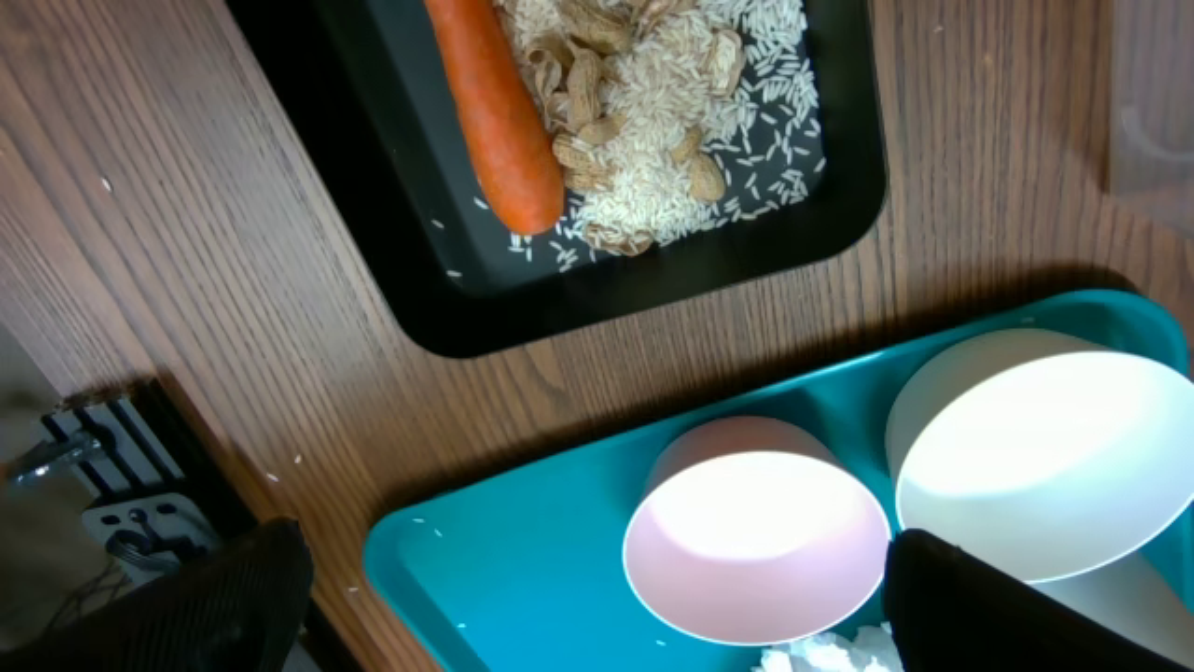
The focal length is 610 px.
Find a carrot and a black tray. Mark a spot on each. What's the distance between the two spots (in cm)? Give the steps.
Carrot: at (508, 140), depth ~ 21.6 cm
Black tray: at (346, 49), depth ~ 22.7 cm
Gap in the image plane ~ 7.4 cm
Depth gap = 22.7 - 21.6 = 1.1 cm
Total distance = sqrt(gap in the image plane**2 + depth gap**2) = sqrt(7.4**2 + 1.1**2) = 7.5 cm
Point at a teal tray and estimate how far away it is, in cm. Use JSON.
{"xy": [495, 559], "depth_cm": 34.9}
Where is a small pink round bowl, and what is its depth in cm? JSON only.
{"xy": [756, 540], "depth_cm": 32.4}
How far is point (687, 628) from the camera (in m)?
0.299
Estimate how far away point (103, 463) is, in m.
0.308
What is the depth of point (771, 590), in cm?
31.2
